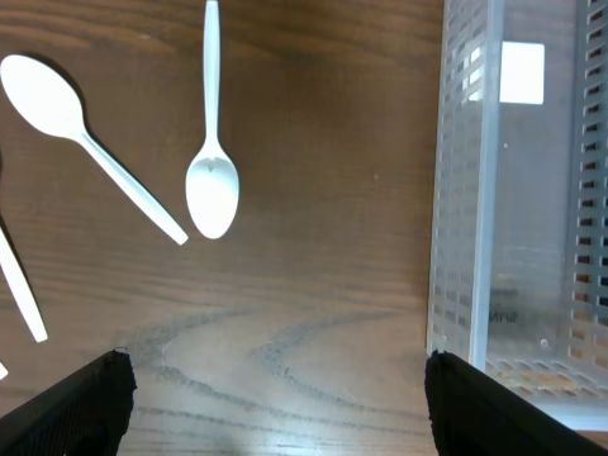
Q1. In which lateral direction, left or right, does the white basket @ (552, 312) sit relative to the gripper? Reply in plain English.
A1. Horizontally, the white basket @ (552, 312) is offset from the gripper to the right.

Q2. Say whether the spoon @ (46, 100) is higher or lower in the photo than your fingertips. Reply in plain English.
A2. In the photo, the spoon @ (46, 100) appears higher than the fingertips.

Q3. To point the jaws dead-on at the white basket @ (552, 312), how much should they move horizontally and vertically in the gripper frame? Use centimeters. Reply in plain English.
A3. The in-plane displacement from the gripper axis to the white basket @ (552, 312) amounts to 21.0 cm right and 11.9 cm down.

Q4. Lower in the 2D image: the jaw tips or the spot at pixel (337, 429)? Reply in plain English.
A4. The spot at pixel (337, 429) is lower in the 2D image.

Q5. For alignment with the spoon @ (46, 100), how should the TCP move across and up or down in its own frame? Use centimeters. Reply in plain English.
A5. To center the spoon @ (46, 100) on the tool axis, the gripper moves 15.9 cm left and 2.8 cm up.

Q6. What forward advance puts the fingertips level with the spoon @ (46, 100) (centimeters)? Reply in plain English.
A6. Ignoring sideways offset, the spoon @ (46, 100) is ahead of the fingertips along the tool axis by 22.3 cm.

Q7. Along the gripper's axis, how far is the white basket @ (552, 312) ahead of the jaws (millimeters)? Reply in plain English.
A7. Moving straight along its axis, the tool tip reaches the level of the white basket @ (552, 312) after 179 mm.

